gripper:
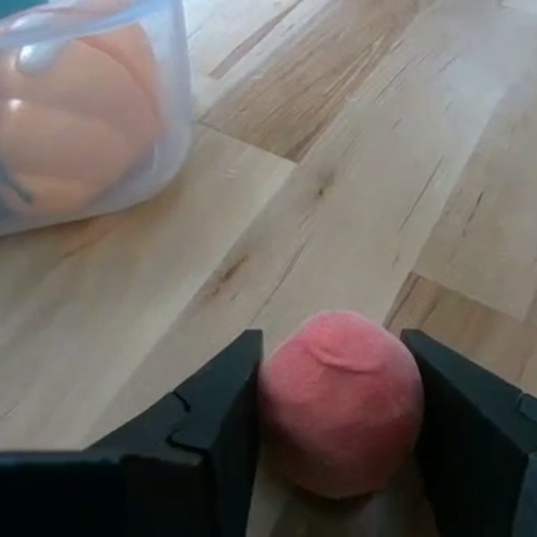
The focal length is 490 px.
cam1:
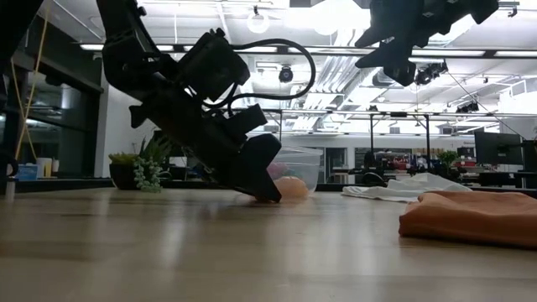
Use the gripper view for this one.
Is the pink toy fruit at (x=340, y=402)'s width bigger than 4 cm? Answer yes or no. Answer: No
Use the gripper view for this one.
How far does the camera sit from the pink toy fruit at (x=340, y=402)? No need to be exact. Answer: Approximately 8 cm
